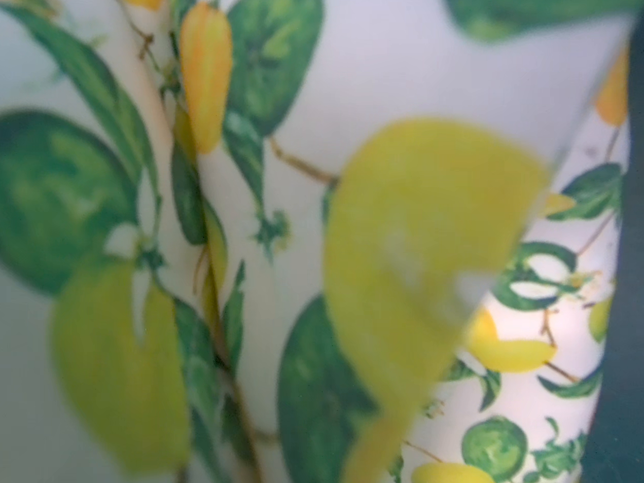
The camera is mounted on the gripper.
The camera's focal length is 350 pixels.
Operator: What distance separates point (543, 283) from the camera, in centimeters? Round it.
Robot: About 10 centimeters
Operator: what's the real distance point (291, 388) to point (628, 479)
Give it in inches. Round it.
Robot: About 8 inches
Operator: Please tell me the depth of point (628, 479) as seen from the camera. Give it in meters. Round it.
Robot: About 0.19 meters
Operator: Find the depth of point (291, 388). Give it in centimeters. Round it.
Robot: About 6 centimeters
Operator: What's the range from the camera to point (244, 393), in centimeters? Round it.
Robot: About 7 centimeters
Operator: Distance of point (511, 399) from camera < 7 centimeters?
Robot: No
